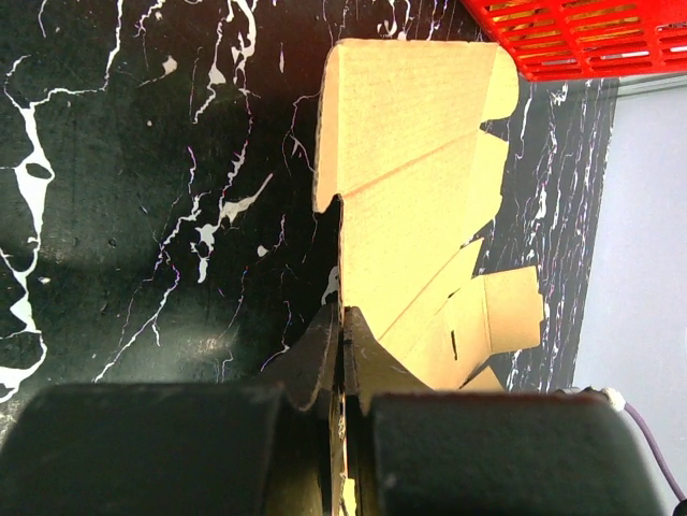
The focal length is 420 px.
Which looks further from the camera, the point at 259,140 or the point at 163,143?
the point at 259,140

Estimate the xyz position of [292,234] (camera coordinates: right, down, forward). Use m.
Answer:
(-0.028, -0.014, 0.224)

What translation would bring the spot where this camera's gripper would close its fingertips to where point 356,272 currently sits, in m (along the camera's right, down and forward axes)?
(0.007, -0.015, 0.030)

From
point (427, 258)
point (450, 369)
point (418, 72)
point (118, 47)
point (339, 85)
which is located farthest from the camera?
point (450, 369)

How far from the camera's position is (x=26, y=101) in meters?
0.137

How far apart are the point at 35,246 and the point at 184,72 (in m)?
0.089

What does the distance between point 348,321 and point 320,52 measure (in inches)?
6.57

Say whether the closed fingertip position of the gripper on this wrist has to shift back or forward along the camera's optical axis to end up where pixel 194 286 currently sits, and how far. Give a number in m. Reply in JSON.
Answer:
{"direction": "forward", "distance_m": 0.037}

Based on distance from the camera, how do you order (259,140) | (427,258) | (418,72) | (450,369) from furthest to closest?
(450,369) > (427,258) > (259,140) > (418,72)

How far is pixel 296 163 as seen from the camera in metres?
0.222

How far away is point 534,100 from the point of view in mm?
447

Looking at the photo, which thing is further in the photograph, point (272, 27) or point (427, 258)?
point (427, 258)

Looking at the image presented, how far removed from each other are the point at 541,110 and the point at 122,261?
462 millimetres

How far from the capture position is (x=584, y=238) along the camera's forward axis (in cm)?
63.0

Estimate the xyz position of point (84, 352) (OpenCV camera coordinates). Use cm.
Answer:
(-9.8, 3.4, 15.6)

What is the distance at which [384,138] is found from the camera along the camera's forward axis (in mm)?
171

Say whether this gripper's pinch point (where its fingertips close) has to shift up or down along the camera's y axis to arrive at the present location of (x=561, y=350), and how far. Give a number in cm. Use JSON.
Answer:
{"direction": "down", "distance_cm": 10.9}

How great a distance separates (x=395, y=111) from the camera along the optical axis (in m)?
0.174

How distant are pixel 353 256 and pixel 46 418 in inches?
5.60

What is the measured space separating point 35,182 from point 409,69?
14.7 cm

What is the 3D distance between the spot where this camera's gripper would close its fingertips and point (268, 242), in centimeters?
7.9

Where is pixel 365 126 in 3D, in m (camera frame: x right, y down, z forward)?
(0.008, -0.050, 0.154)

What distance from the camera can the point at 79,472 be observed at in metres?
0.030

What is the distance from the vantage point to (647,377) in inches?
25.59

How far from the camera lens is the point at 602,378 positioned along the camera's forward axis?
27.03 inches

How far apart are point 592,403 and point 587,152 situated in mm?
684

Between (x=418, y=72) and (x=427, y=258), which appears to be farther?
(x=427, y=258)
